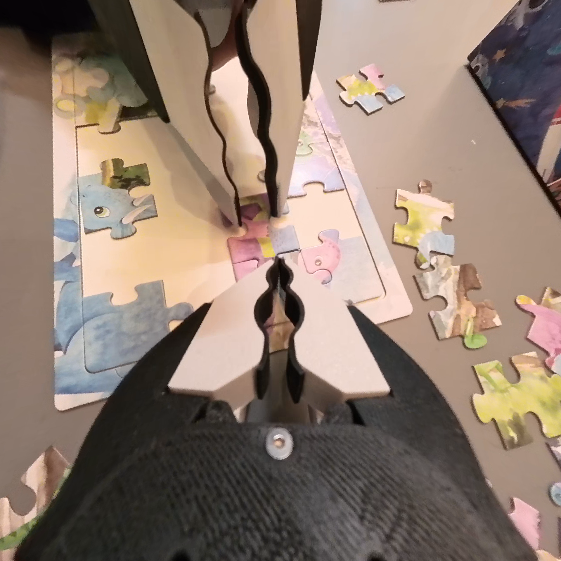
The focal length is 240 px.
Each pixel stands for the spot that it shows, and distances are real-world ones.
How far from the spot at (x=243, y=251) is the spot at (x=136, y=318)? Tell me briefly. Just about 3.0 inches.
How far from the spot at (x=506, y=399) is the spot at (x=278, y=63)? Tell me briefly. Just about 9.0 inches.
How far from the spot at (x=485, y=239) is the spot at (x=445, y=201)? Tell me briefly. Just about 1.6 inches.
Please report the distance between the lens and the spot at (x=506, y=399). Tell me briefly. Approximately 5.7 inches.
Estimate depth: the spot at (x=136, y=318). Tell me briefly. Estimated at 5.6 inches.
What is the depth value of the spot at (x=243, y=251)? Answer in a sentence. The camera is 6.3 inches from the spot at (x=243, y=251).
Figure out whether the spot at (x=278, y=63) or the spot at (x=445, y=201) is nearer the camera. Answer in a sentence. The closer one is the spot at (x=278, y=63).
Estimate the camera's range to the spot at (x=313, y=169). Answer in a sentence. It's 7.2 inches away.
